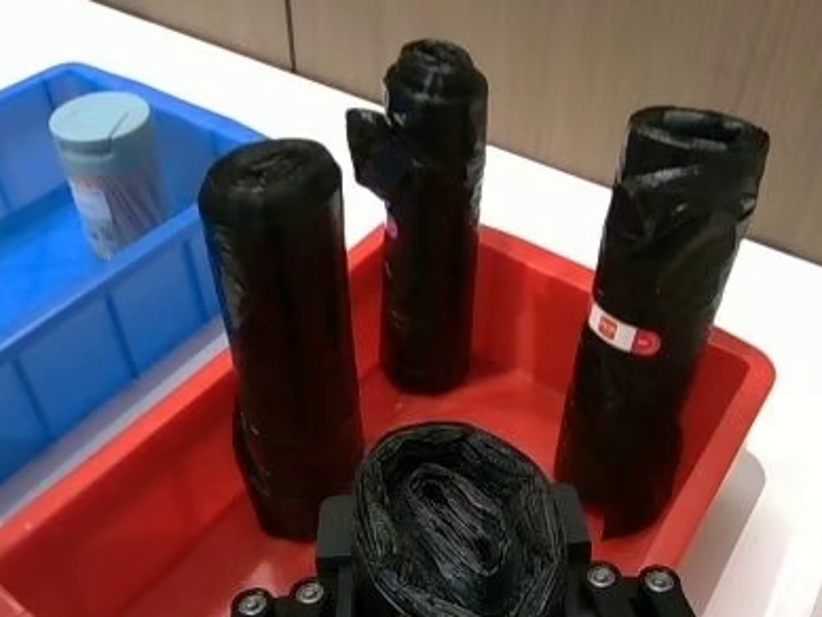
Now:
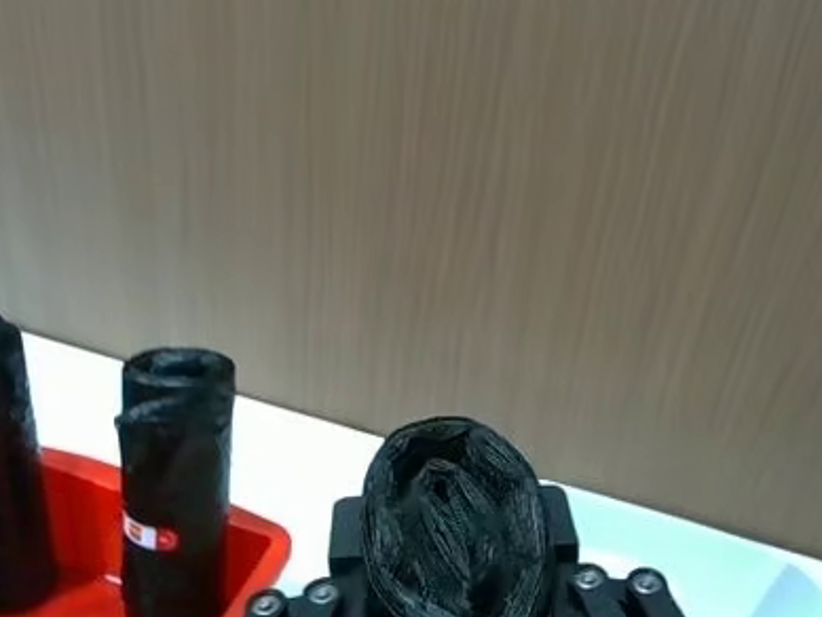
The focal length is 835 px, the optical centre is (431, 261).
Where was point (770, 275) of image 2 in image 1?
out of view
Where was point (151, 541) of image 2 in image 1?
[626, 342]
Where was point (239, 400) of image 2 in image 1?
hidden
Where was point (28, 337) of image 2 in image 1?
hidden
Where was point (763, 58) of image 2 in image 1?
out of view
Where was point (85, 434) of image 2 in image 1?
hidden
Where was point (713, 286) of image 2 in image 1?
out of view
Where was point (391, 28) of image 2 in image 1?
out of view
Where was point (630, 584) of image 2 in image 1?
on the gripper
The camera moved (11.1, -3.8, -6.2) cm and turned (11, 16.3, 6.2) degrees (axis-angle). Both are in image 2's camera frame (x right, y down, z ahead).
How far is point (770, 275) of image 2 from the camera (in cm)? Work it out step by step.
In image 1: out of view, so can't triangulate
Estimated depth ≈ 44.3 cm
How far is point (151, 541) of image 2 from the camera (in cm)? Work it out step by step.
In image 1: (626, 342)
Lens distortion: small
Without the rotation = (626, 342) rotated by (-11, -16.3, -6.2) degrees = (404, 496)
Parallax in x = 404 − 151 = 253 px
Pixels from centre = 404 − 431 = -27 px
Depth = (focal length × move right − pixels from centre × move ahead) ÷ parallax = (835 × 11.1 − (-27) × (-6.2)) ÷ 253 = (9268.5 − 167.4) ÷ 253 = 9101.1 ÷ 253 = 36.0 cm
